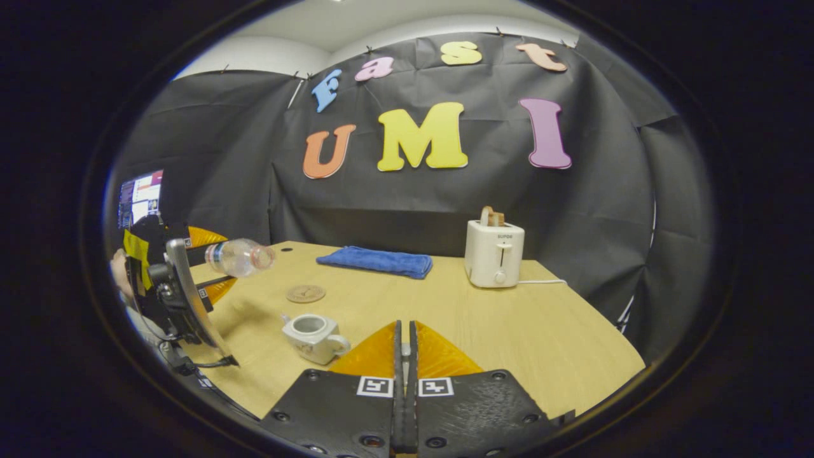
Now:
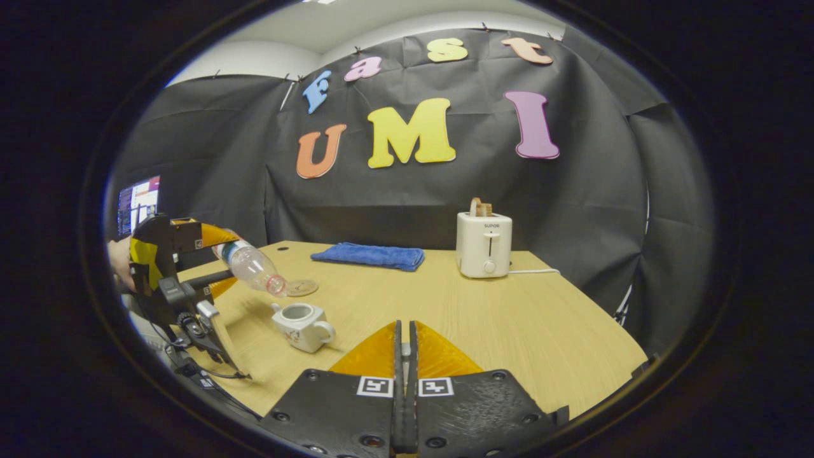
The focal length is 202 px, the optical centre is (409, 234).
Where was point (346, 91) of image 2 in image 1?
[356, 91]
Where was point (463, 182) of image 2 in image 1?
[474, 189]
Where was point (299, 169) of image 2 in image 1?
[306, 169]
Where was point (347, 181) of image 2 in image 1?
[355, 183]
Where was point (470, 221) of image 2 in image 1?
[483, 231]
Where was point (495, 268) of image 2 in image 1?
[505, 279]
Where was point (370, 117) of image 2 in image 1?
[381, 118]
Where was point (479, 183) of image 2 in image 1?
[490, 191]
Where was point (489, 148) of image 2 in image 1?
[501, 156]
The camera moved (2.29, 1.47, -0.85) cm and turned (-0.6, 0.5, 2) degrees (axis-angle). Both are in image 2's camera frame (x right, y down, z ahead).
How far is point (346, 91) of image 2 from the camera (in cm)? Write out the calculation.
In image 1: (356, 91)
Lens distortion: too large to triangulate
Estimated depth ≈ 79.4 cm
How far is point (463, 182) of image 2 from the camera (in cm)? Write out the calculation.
In image 1: (474, 189)
Lens distortion: too large to triangulate
Estimated depth ≈ 63.9 cm
